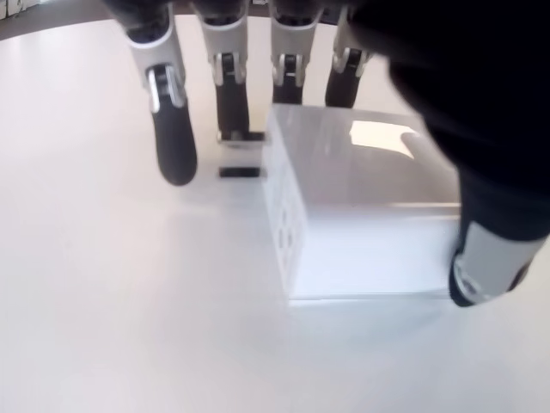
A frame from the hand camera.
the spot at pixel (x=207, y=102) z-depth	164 millimeters
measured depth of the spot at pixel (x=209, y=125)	147 millimeters
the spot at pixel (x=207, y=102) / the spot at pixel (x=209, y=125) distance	24 millimeters
